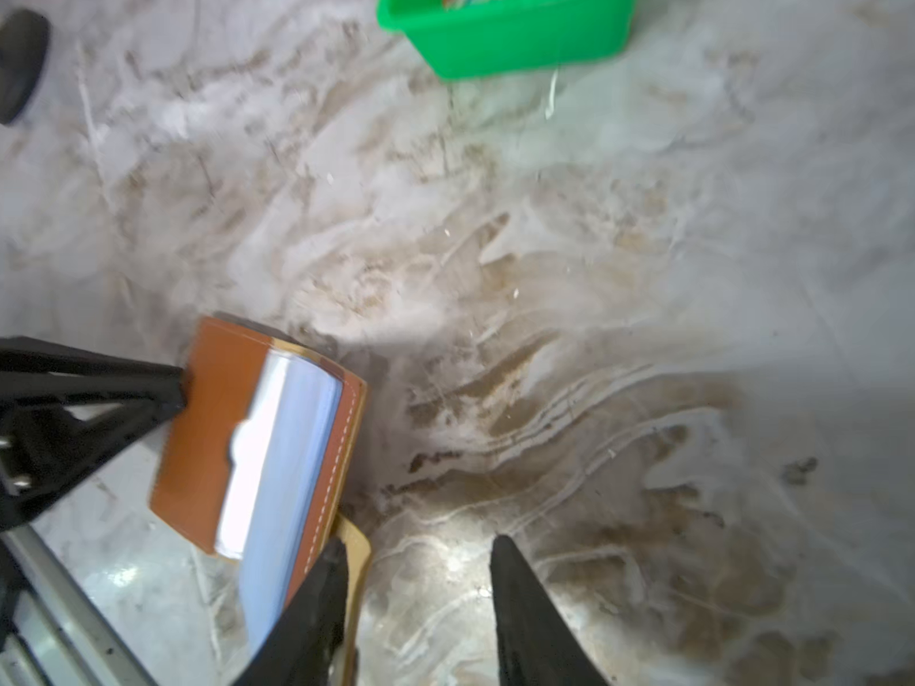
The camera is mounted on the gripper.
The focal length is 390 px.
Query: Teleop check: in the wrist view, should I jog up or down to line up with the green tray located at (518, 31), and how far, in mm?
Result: up 117 mm
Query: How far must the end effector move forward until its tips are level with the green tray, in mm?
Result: 107 mm
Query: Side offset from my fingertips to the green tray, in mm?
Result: right 34 mm
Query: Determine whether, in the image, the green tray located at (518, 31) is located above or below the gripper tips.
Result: above
